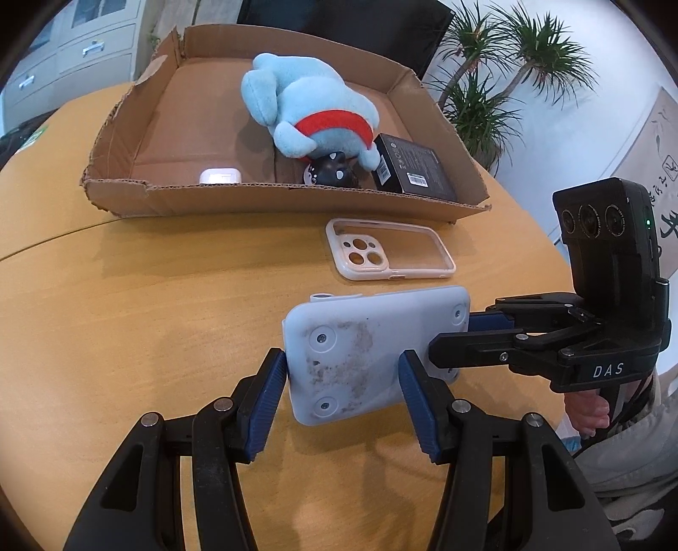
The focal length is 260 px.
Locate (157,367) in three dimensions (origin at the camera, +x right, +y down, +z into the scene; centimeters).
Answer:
(-13.1, 5.9, 15.7)

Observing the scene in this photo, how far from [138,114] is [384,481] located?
44.1cm

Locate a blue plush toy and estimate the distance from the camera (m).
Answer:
(309, 115), 0.230 m

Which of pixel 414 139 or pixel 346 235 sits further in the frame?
pixel 414 139

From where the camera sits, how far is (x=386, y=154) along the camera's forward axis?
12.18 inches

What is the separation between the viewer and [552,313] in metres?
0.129

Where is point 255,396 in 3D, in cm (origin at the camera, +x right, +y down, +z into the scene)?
(-2.9, 3.9, 8.5)

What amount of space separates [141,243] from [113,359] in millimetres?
116

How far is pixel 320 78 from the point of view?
0.795 feet

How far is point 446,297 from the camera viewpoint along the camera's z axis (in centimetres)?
13.6

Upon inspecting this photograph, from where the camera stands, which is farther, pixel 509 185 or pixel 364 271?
pixel 509 185

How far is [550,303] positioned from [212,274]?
0.262 meters

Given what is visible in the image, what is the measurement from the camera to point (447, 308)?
13.7 cm

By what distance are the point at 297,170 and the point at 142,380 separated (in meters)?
0.277

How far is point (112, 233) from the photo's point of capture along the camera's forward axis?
0.197m

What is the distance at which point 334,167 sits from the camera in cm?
25.5

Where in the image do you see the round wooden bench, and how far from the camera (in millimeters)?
[127,305], 171 millimeters

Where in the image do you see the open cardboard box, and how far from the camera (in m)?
(271,199), 0.230 m

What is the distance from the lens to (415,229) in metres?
0.328

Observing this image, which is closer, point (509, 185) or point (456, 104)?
point (456, 104)
